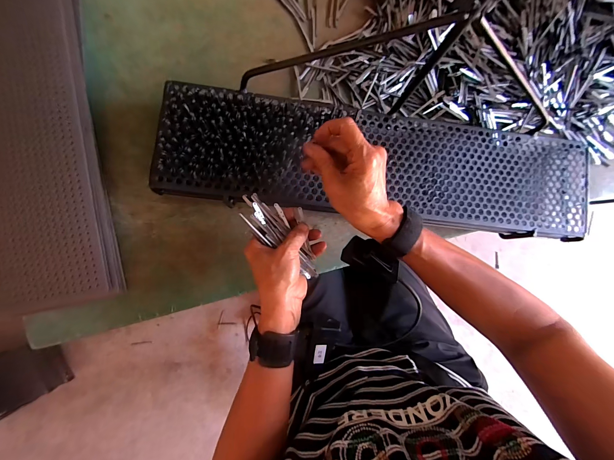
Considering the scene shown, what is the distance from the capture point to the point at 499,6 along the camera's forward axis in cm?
41.0

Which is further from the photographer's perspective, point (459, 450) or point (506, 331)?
point (506, 331)

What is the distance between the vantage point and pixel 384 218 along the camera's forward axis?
0.972 feet

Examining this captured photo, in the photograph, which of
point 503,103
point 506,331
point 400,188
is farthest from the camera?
point 503,103

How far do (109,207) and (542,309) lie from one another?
539 mm

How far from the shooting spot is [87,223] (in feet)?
1.208

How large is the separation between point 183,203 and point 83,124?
0.534 ft

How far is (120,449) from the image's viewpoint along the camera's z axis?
879 mm

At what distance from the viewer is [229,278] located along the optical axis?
1.342 feet

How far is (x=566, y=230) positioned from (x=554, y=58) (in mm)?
261

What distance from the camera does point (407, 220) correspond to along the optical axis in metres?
0.301

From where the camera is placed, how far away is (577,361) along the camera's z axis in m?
0.239

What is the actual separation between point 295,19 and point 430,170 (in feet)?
1.069

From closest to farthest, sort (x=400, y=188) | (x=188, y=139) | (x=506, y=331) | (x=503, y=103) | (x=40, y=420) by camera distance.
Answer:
(x=506, y=331) < (x=188, y=139) < (x=400, y=188) < (x=503, y=103) < (x=40, y=420)

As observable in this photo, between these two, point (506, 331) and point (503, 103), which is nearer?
point (506, 331)

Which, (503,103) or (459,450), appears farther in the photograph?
(503,103)

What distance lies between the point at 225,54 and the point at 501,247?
1.094m

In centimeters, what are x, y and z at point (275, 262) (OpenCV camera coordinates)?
(-3.4, 3.4, 29.8)

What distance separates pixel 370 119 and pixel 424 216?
15.3 centimetres

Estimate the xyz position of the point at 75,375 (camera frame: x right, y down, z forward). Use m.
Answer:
(-0.713, 0.449, 0.862)

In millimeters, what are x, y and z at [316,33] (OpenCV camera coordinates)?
(15, -318, 452)

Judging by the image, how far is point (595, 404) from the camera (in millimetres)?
214

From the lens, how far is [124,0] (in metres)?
0.433
